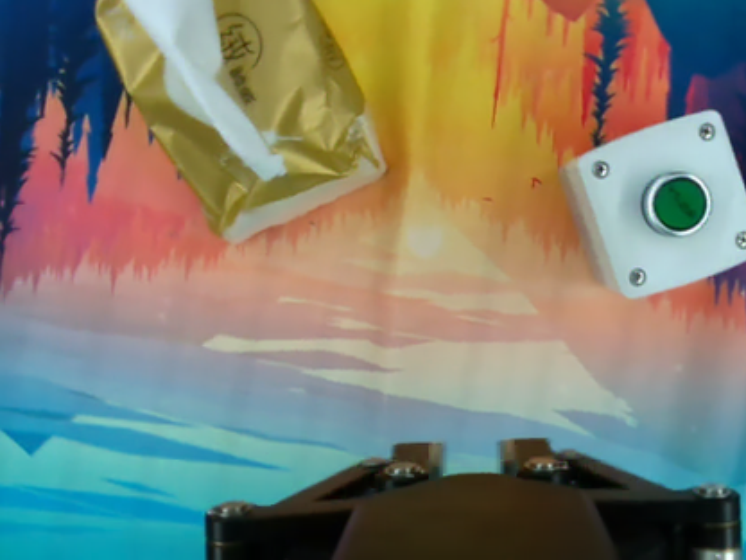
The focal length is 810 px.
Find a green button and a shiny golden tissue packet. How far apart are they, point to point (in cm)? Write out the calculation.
Green button: at (676, 203), depth ≈ 36.1 cm
Shiny golden tissue packet: at (286, 78), depth ≈ 37.9 cm
Offset across the image ≈ 18.8 cm
Depth offset = 37.9 − 36.1 = 1.8 cm
Total distance = √(offset across the image² + depth offset²) = √(18.8² + 1.8²) = 18.9 cm
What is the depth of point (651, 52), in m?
0.44
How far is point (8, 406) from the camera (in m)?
0.43
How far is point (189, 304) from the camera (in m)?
0.44
